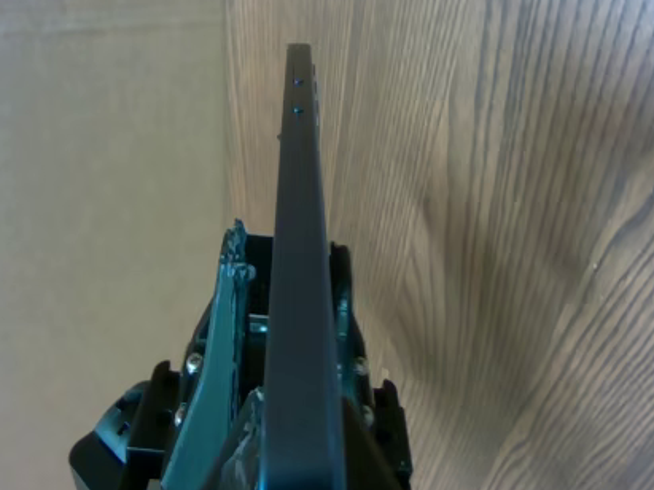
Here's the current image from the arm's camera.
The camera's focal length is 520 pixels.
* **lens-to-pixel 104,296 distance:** 54.2 centimeters
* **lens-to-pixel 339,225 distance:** 46.6 centimeters
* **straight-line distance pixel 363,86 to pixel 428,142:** 7.0 centimeters
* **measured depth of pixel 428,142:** 36.3 centimeters
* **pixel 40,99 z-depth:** 40.5 centimeters
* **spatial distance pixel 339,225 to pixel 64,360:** 33.3 centimeters
